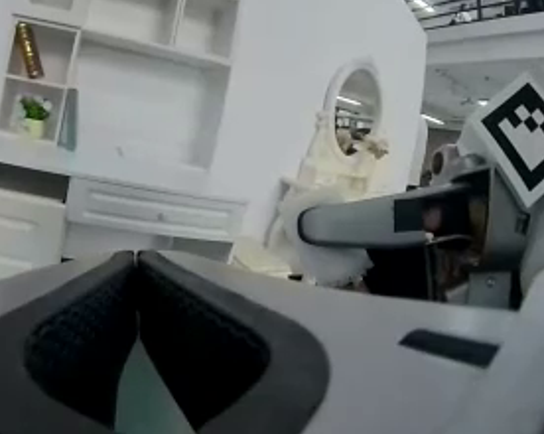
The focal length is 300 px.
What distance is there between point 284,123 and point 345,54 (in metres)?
0.67

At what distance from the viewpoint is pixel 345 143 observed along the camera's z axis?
210.3cm

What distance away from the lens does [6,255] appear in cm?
50.8

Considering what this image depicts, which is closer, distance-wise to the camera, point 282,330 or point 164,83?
point 282,330

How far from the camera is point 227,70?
1247 mm

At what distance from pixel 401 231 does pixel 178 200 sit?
0.85 metres

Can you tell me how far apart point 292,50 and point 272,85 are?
0.26 metres

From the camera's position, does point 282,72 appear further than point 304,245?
Yes

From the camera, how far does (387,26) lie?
2066 millimetres

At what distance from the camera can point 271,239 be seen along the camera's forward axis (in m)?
1.98

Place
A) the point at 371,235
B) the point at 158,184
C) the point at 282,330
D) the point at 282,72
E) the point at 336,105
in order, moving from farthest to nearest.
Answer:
the point at 336,105 > the point at 282,72 > the point at 158,184 > the point at 371,235 > the point at 282,330

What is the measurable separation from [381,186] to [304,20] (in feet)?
4.26

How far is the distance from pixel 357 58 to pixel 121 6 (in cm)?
159.3

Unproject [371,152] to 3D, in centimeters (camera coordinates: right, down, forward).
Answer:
(67.1, -39.0, 208.9)

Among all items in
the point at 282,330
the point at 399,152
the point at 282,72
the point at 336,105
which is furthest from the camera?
the point at 399,152

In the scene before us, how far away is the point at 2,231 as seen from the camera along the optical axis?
1.587 feet

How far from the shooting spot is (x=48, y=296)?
0.227 ft

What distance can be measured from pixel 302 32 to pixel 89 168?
4.884 ft

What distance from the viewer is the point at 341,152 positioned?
6.745ft

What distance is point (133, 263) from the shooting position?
0.338 feet

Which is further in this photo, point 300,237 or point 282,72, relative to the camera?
point 282,72

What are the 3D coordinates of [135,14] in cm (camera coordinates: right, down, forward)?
(-59.0, -94.8, 108.3)

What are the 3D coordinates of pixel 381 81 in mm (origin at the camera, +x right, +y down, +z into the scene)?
(843, -894, 2127)
